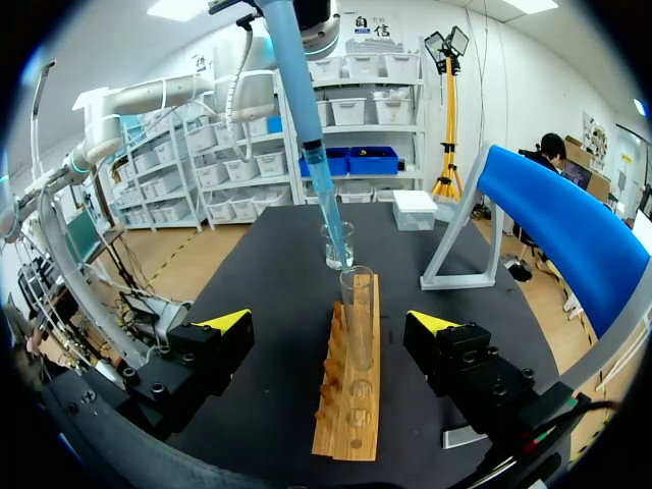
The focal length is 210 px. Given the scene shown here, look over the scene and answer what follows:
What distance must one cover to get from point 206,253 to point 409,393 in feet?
7.256

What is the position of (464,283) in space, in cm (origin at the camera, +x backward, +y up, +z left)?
(-34.6, -8.7, -25.4)

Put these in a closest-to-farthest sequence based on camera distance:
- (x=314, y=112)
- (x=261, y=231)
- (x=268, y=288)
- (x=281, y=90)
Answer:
(x=314, y=112) → (x=268, y=288) → (x=261, y=231) → (x=281, y=90)

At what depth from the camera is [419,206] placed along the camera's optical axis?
0.518 m

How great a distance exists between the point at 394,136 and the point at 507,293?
6.964 feet

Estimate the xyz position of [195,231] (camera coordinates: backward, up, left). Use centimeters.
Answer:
(-236.7, 7.8, 173.2)

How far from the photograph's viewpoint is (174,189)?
2.310 m

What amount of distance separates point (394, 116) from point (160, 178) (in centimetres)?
283.4

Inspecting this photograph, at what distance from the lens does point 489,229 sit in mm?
1824

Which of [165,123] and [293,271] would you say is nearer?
[293,271]

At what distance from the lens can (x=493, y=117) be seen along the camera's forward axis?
5.317 ft

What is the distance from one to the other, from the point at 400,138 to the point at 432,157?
40.1 centimetres

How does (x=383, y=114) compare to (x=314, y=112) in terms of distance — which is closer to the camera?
(x=314, y=112)

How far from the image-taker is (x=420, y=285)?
1.237 ft

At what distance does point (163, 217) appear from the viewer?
244.4 cm

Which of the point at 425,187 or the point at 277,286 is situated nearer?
the point at 277,286

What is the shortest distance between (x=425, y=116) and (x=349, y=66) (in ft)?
2.452

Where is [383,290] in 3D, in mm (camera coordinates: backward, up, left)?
(-380, -97, -98)

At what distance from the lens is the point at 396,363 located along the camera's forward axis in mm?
255

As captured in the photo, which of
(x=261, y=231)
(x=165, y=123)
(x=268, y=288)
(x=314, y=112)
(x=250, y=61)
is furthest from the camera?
(x=165, y=123)

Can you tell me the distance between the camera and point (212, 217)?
226.9 cm

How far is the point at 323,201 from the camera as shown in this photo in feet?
0.306

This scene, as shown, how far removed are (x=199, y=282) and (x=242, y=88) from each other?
1.761 m
